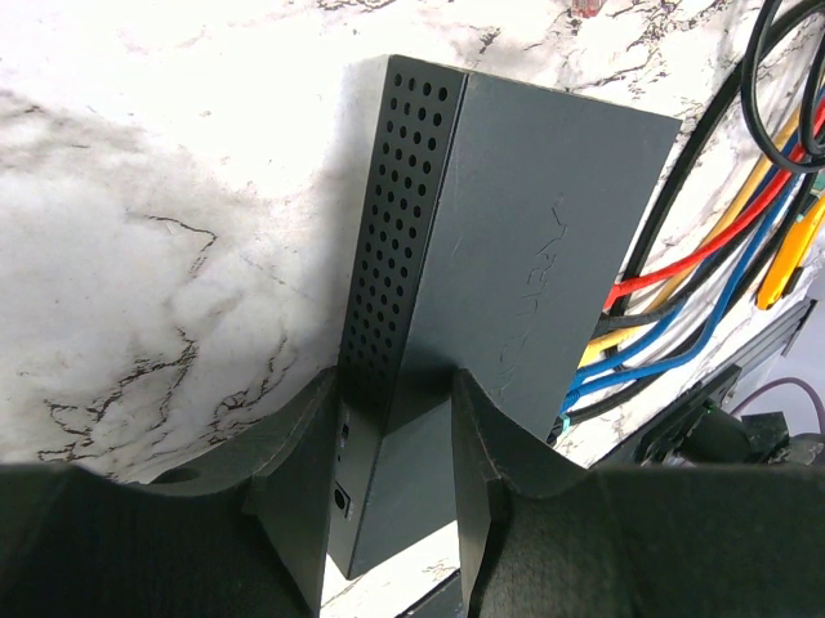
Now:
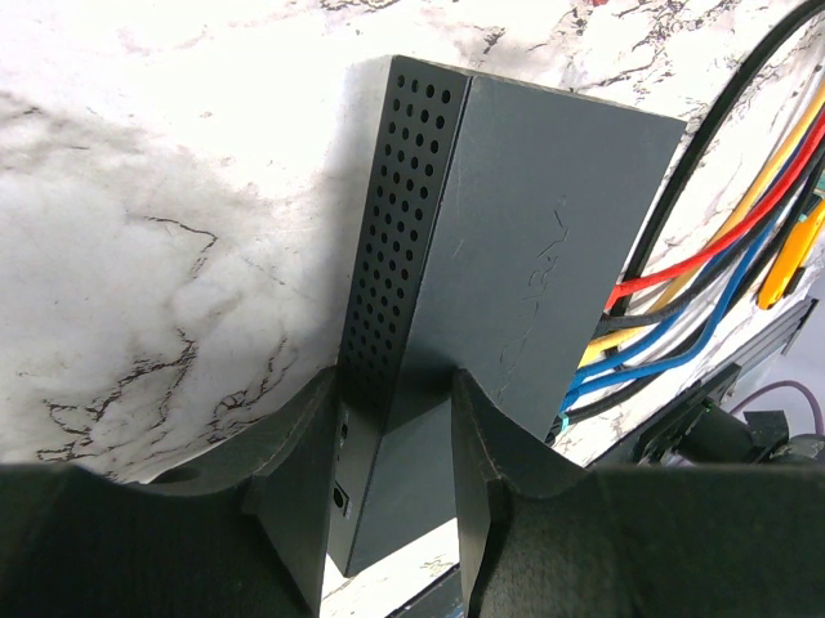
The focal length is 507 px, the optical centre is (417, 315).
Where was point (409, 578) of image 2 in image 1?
[411, 583]
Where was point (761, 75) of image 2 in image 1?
[755, 75]
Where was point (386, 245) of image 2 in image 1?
[385, 243]
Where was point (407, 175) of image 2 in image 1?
[406, 173]
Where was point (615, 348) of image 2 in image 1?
[615, 348]
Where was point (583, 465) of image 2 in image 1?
[584, 466]
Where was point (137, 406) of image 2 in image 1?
[137, 406]
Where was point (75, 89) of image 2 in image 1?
[75, 88]
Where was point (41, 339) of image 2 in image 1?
[42, 338]
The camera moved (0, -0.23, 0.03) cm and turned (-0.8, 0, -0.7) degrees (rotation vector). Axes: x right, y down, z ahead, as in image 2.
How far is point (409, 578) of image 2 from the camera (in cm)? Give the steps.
Same point in image 1: (411, 583)
Lens distortion: small
With the camera's turn undone = (411, 583) rotated by (0.8, 0, 0.7) degrees = (408, 574)
Parallax in y = 574 - 578 = -4 px, too small to triangulate
Depth by eye ≈ 27.8 cm
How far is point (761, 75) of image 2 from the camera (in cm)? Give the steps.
Same point in image 1: (755, 75)
Lens distortion: small
With the camera's turn undone = (755, 75) rotated by (0.8, 0, 0.7) degrees = (760, 70)
Parallax in y = 70 - 75 = -5 px, too small to triangulate
Depth by eye ≈ 23.3 cm
